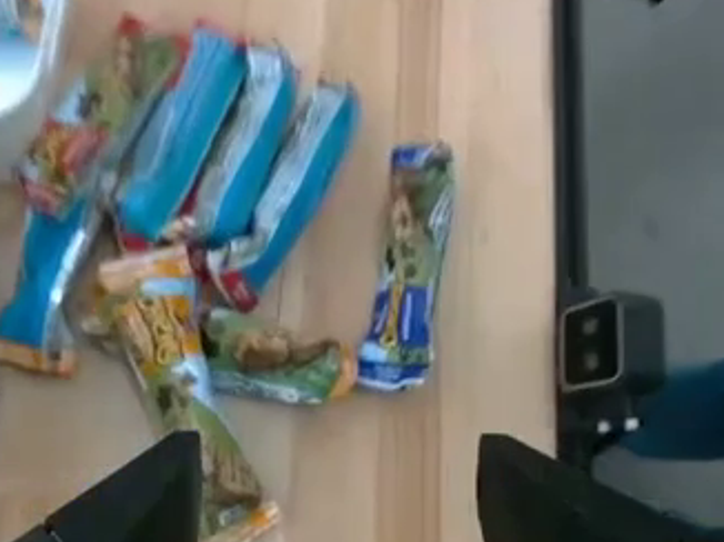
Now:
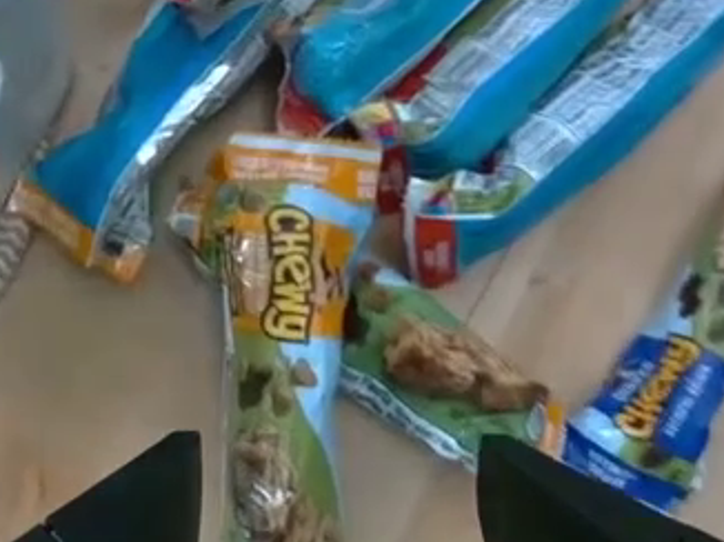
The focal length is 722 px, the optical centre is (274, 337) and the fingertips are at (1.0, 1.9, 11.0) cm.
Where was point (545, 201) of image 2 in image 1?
[285, 238]
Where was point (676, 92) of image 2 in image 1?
[333, 156]
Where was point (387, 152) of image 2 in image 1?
[188, 245]
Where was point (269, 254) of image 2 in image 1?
[145, 322]
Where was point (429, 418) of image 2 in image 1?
[275, 382]
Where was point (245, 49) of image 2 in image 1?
[88, 220]
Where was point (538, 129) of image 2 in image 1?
[267, 203]
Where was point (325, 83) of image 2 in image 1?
[141, 221]
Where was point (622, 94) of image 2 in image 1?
[303, 168]
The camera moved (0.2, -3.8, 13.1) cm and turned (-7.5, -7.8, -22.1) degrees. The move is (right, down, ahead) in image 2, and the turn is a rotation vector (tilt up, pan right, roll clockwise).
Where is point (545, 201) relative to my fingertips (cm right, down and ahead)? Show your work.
Same point in image 1: (285, 238)
Lens distortion: small
Without the rotation = (285, 238) rotated by (7.5, 7.8, 22.1) degrees = (440, 171)
Parallax in x = 440 − 545 = -105 px
Pixels from centre = 440 − 274 = 166 px
Depth = (focal length × move right − pixels from centre × move ahead) / parallax = (722 × 0.2 − 166 × 13.1) / (-105) = (144.4 − 2174.6) / (-105) = -2030.2 / (-105) = 19.3 cm
Right of the camera = (x − centre x) × depth / focal length = (545 − 274) × 19.3 / 722 = 7.2 cm
Down from the camera = (y − centre y) × depth / focal length = (201 − 337) × 19.3 / 722 = -3.6 cm
From the fingertips = (right, down, depth) − fingertips = (7.2, -3.6, 19.3) − (1.0, 1.9, 11.0) = (6.2, -5.5, 8.3) cm
Between the fingers? no
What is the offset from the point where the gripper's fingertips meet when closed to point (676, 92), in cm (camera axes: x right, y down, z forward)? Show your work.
Same point in image 1: (333, 156)
Lens distortion: small
Without the rotation = (333, 156) rotated by (7.5, 7.8, 22.1) degrees = (524, 105)
Parallax in x = 524 − 676 = -152 px
Pixels from centre = 524 − 274 = 250 px
Depth = (focal length × move right − pixels from centre × move ahead) / parallax = (722 × 0.2 − 250 × 13.1) / (-152) = (144.4 − 3275) / (-152) = -3130.6 / (-152) = 20.6 cm
Right of the camera ≈ 11.6 cm
Down from the camera ≈ -7.1 cm
From the fingertips = (right, down, depth) − fingertips = (11.6, -7.1, 20.6) − (1.0, 1.9, 11.0) = (10.6, -9.0, 9.6) cm
Between the fingers? no
